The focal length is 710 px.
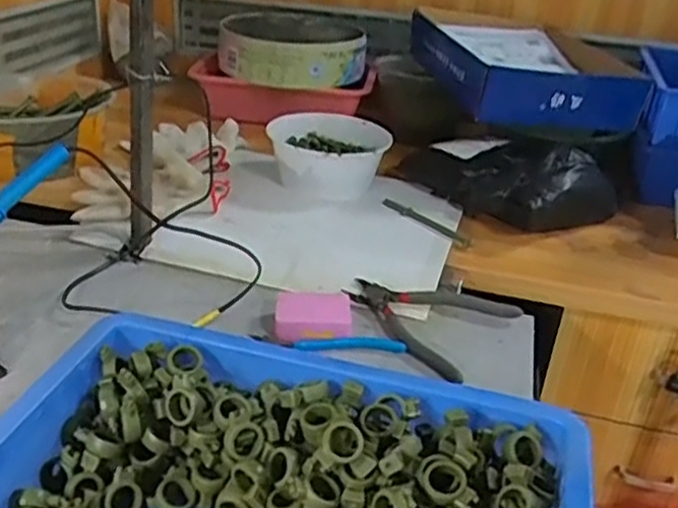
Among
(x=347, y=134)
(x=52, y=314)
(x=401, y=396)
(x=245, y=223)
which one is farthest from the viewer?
(x=347, y=134)

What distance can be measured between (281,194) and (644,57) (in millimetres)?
723

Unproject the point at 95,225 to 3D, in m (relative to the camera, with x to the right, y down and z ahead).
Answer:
(-0.301, -0.036, 0.867)

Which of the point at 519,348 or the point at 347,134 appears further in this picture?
the point at 347,134

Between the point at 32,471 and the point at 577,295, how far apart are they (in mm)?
608

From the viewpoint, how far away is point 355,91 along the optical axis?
122.2 cm

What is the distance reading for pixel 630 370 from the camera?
86.9cm

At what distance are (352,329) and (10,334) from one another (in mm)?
333

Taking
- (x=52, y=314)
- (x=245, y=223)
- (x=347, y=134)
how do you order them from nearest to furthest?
(x=52, y=314)
(x=245, y=223)
(x=347, y=134)

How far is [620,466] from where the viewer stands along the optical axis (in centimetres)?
93.2

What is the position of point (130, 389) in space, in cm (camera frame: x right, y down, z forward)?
(-15.1, 9.8, 51.1)

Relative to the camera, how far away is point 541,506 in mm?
445

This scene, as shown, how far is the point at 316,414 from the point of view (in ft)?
1.67

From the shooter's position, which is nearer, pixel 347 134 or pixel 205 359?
pixel 205 359

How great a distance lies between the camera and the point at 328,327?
2.285ft

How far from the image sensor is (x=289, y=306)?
2.321 ft

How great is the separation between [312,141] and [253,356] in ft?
1.98

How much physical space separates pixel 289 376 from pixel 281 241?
1.209ft

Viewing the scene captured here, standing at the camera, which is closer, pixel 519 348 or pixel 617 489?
pixel 519 348

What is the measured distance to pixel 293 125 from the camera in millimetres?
1087

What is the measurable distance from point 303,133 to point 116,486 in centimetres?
71.3

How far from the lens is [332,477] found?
46.8 centimetres

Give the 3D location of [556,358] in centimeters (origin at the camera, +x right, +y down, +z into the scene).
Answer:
(26.7, 12.8, 89.3)
